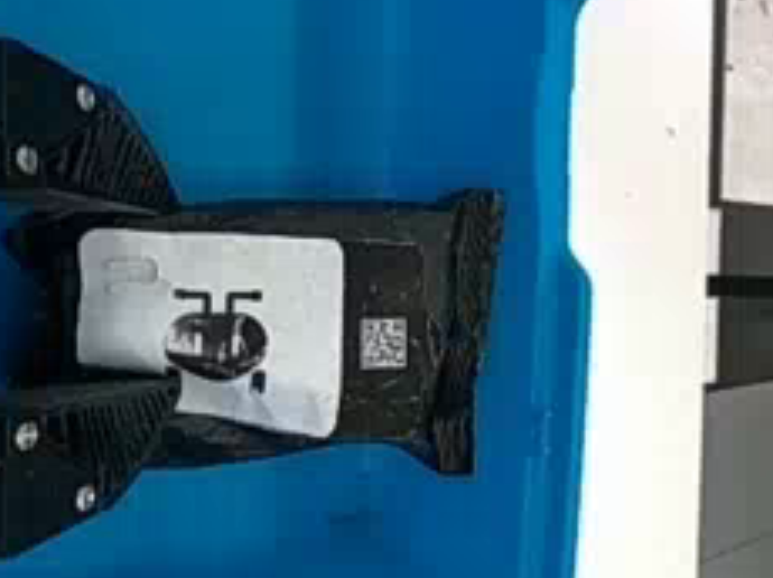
Would the white label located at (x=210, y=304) be too wide to fit between fingers spread 0.029 m apart?
A: Yes
B: No

A

Holding the camera still, in which sideways direction must the white label be moved to be centred in the image?
A: right
B: left

A

